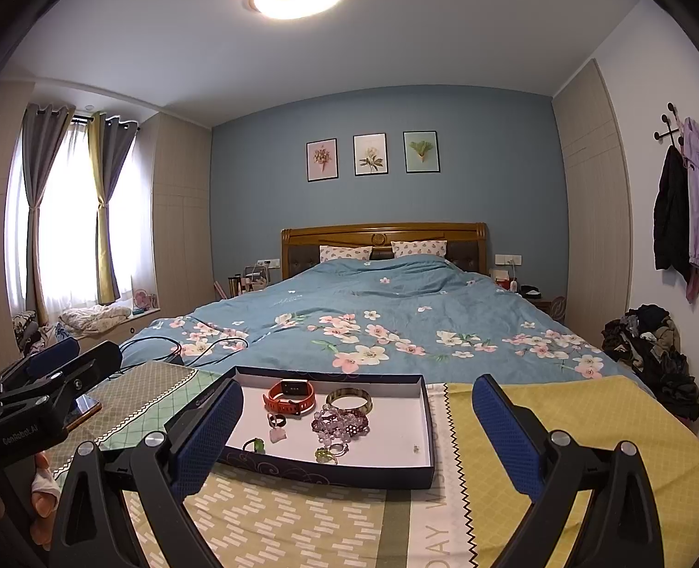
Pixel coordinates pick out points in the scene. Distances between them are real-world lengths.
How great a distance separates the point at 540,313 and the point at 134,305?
307.6cm

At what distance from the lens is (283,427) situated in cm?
31.4

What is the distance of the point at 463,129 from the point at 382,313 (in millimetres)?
2061

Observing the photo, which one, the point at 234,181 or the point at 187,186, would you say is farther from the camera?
the point at 234,181

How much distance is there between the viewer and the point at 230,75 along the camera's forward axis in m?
1.75

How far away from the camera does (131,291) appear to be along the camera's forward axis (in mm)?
2185

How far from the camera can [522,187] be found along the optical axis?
2.08m

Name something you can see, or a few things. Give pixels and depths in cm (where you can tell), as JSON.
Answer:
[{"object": "pink charm", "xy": [277, 435], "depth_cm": 29.6}, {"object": "gold bangle", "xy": [350, 400]}, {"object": "orange watch", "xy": [290, 395]}, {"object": "purple bead bracelet", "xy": [338, 423]}]

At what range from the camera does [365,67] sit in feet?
6.26

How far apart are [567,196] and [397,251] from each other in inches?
68.51

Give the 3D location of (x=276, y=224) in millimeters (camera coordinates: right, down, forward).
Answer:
(-716, -595, 2690)

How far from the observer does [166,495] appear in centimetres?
4.0

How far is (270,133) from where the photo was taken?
2.58 metres

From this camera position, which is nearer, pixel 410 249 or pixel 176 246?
pixel 410 249

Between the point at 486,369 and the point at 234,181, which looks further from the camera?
the point at 234,181

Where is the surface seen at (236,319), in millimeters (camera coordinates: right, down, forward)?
(-517, 158, 1211)

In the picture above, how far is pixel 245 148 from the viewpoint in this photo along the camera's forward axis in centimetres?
266.6

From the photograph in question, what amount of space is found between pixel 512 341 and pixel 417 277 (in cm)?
111.3
